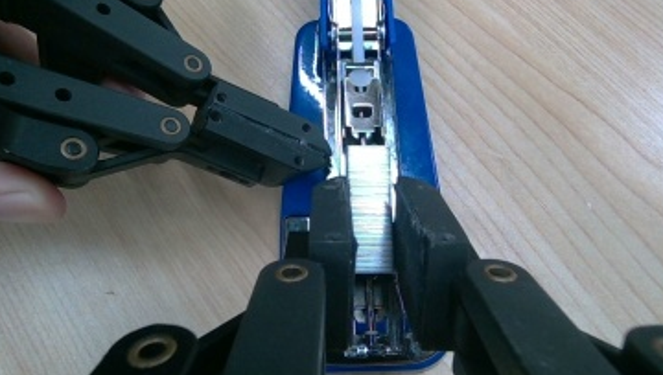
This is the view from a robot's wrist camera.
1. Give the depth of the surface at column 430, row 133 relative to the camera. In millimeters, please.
About 148 millimeters.
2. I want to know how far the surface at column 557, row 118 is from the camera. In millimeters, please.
About 160 millimeters.
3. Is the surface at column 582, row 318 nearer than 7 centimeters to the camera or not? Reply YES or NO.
NO.
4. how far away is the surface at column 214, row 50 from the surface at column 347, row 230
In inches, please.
About 5.1 inches.
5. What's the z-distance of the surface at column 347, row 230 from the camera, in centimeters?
About 7.8 centimeters.
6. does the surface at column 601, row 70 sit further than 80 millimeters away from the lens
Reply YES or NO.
YES.
